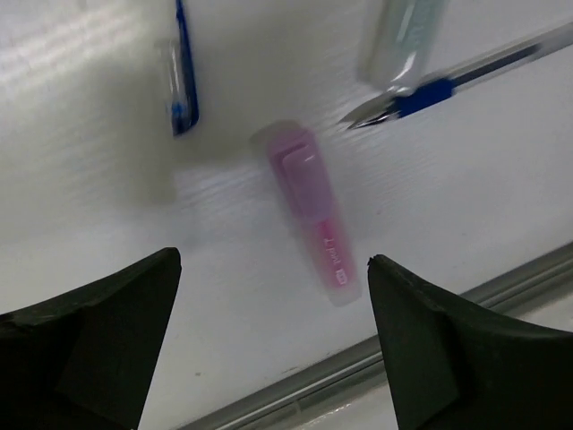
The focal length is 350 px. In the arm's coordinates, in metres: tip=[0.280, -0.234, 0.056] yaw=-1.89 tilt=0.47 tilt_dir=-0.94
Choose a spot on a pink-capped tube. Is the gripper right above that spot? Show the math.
Pink-capped tube: pixel (295, 159)
Going straight down, the gripper lands at: (252, 213)
Error right in the image ≈ 0.017 m
Error up in the image ≈ 0.033 m
Image right, in the arm's axes = (cos(yaw), sin(yaw)) = (cos(-1.89), sin(-1.89)) = (-0.314, -0.949)
Image up, in the arm's axes = (-sin(yaw), cos(yaw)) = (0.949, -0.314)
Move = error right × image right + error up × image up = 0.017 × (-0.314, -0.949) + 0.033 × (0.949, -0.314) = (0.026, -0.026) m
New position = tip + move = (0.280, -0.234) + (0.026, -0.026) = (0.306, -0.260) m
Length of the move = √(0.026² + (-0.026)²) = 0.037 m
Lined up (within 0.02 m)? 0.037 ≥ 0.02, so no
